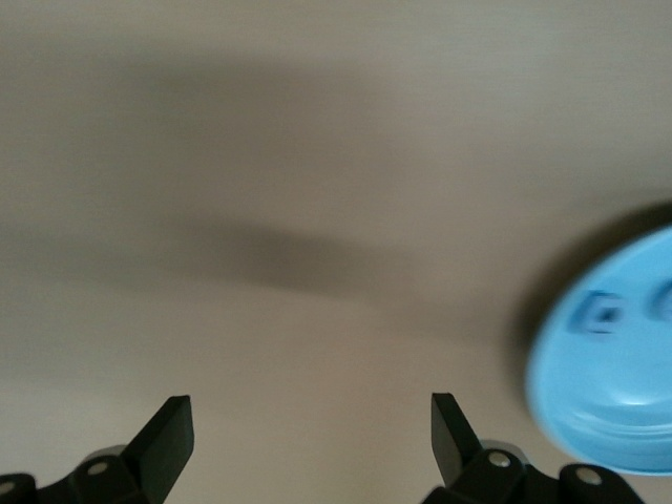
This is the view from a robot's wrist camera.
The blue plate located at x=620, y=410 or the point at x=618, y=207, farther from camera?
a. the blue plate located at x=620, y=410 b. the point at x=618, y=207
a.
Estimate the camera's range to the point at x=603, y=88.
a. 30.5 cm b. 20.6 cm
b.
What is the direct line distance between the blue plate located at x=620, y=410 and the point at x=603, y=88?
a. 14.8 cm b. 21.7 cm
b.
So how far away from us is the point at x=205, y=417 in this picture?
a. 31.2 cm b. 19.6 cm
a.
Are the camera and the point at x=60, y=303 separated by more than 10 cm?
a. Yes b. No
a.
